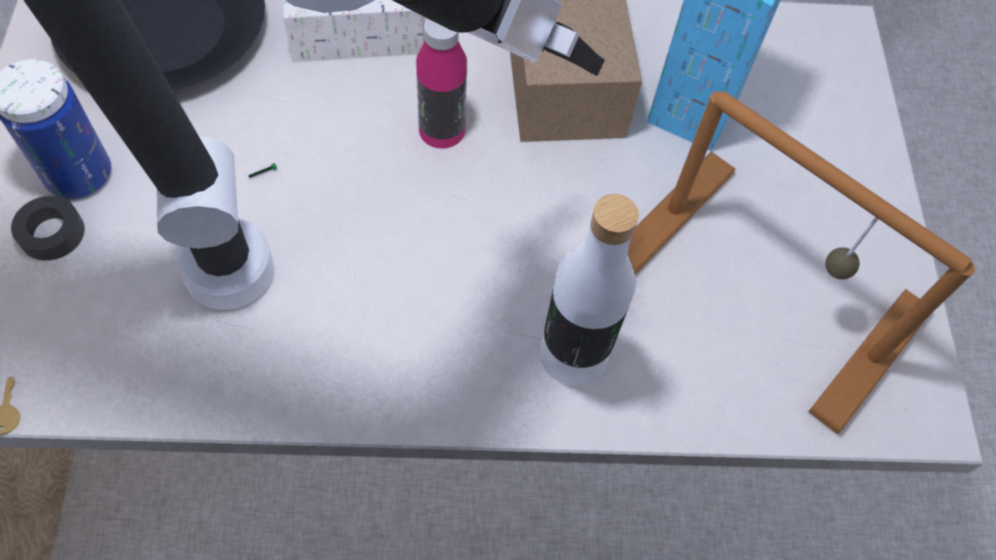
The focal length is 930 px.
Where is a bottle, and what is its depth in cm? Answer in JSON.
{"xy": [591, 295], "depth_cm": 67.3}
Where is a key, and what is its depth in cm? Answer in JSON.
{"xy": [8, 411], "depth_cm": 76.6}
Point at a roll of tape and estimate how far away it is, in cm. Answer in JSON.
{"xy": [40, 215], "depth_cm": 84.8}
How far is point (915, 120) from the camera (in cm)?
197.7
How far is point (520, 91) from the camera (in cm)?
90.5
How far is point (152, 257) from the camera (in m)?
0.845
